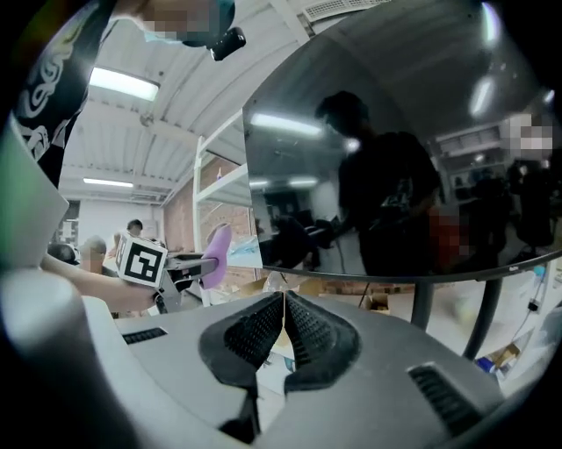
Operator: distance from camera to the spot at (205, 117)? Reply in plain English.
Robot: The spot at (205, 117) has a depth from the camera of 1536 millimetres.
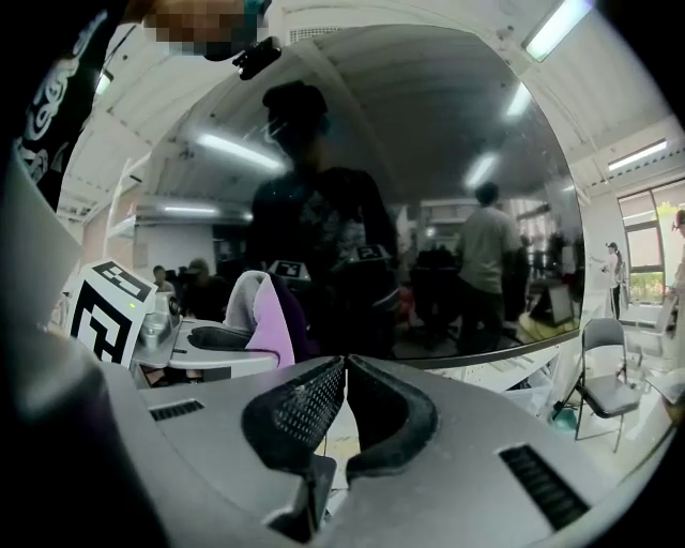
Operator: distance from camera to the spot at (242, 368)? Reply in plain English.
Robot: The spot at (242, 368) has a depth from the camera of 115 millimetres.
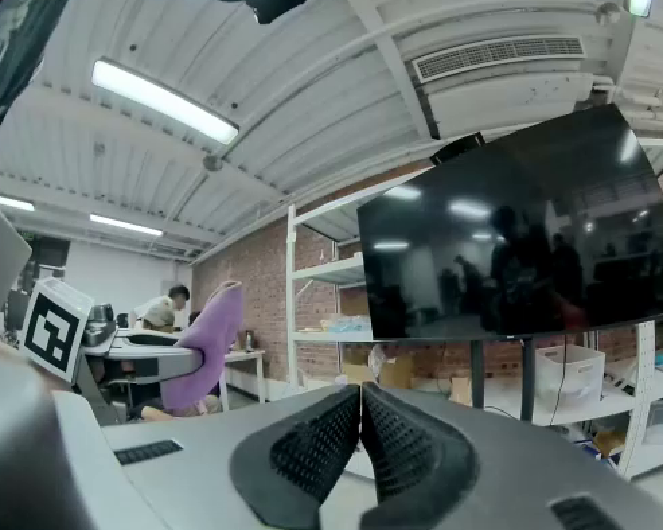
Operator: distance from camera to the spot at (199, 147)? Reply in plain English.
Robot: The spot at (199, 147) has a depth from the camera of 1996 millimetres.
